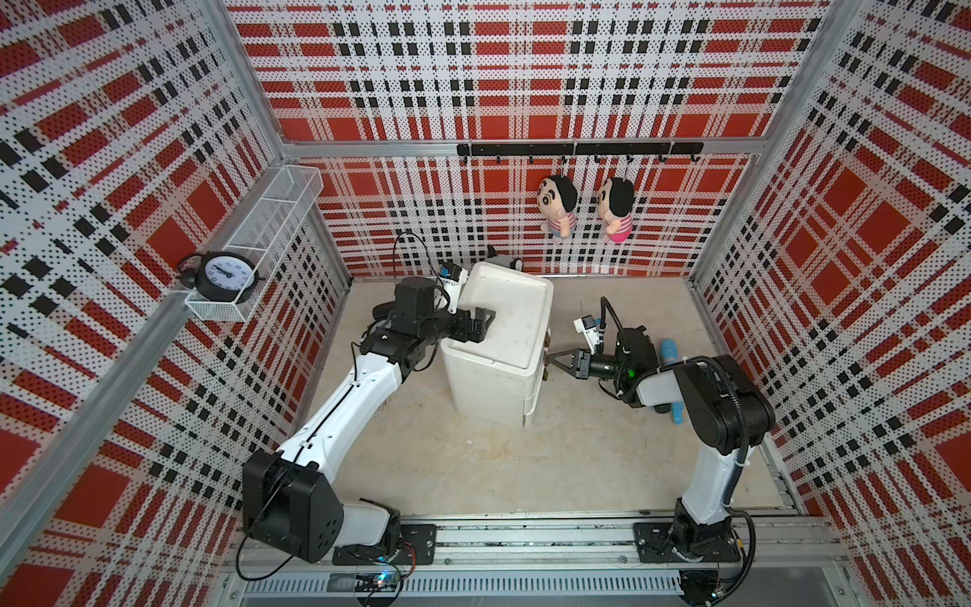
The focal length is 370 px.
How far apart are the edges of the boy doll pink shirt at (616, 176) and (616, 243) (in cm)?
17.2
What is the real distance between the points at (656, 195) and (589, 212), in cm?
19.0
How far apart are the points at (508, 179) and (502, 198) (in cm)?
6.3
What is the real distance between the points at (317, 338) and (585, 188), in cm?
90.0
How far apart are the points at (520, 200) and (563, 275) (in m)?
0.333
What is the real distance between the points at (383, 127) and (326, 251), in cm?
43.5
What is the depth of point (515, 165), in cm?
97.7
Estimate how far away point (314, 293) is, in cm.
109.6
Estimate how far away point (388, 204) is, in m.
1.067
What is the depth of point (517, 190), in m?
1.040
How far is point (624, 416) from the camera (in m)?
0.938
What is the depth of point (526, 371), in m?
0.727
